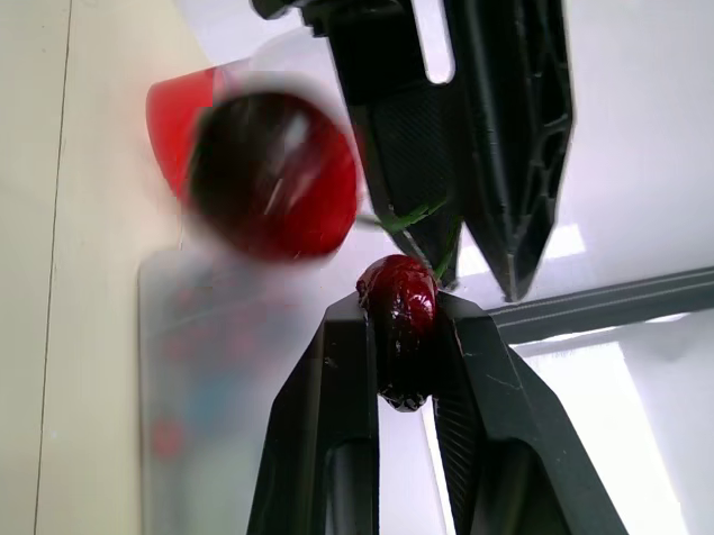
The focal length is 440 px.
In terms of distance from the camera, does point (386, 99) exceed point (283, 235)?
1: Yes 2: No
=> 1
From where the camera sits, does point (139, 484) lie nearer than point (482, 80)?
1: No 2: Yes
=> 1
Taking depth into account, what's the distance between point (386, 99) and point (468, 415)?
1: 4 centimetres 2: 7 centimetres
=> 2
